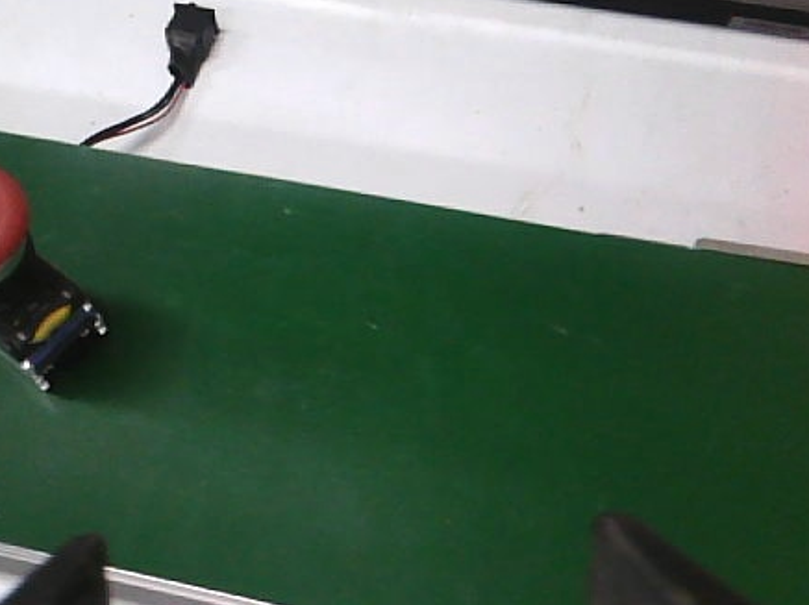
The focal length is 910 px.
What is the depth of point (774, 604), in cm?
26.5
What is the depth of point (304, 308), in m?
0.31
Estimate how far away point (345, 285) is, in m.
0.31
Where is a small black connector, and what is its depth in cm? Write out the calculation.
Location: (191, 30)
Edges: (174, 75), (200, 8)
Size in the image = √((200 - 174)² + (75 - 8)²) = 72 px
Physical size ≈ 3.7 cm
Distance from the camera = focal length · physical size / size in the image = 910 · 3.7 / 72 = 46.8 cm
